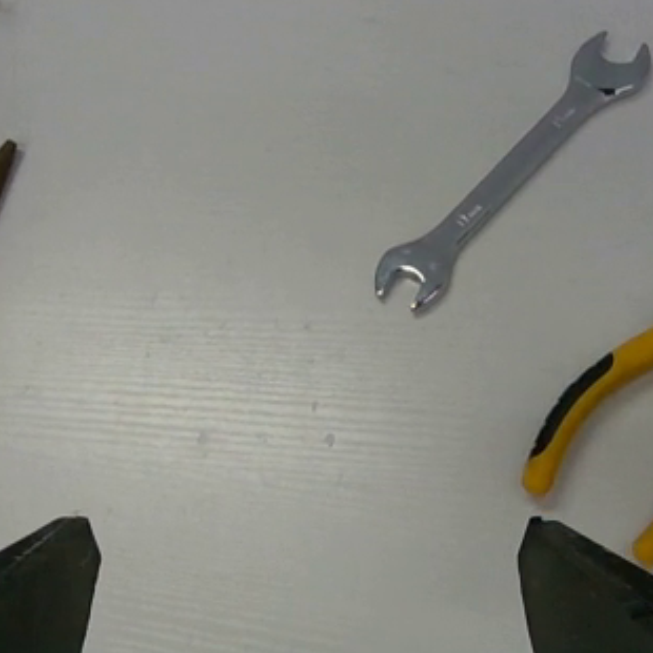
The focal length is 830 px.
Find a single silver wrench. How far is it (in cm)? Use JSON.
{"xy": [510, 173], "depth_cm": 34.3}
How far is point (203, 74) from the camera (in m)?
0.392
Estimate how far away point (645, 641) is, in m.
0.092
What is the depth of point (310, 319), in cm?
34.3
